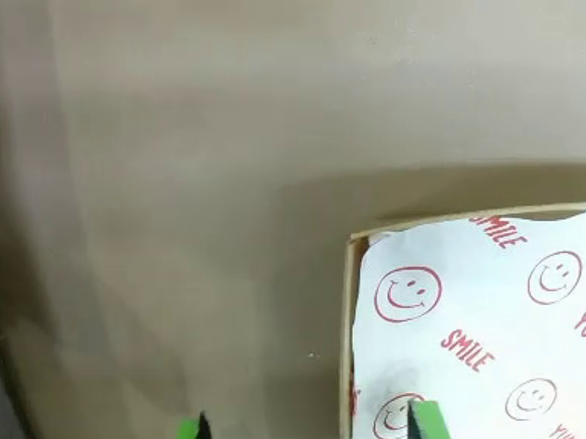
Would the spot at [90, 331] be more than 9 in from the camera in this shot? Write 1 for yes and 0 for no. 0
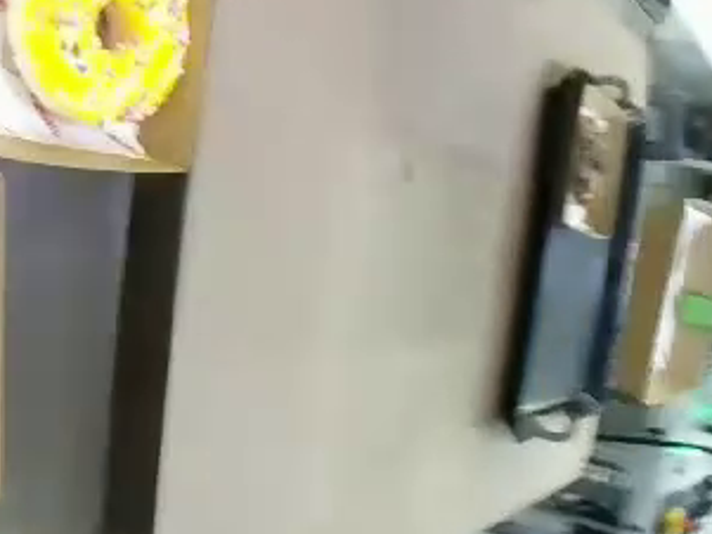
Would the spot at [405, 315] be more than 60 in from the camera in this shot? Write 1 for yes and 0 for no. 0
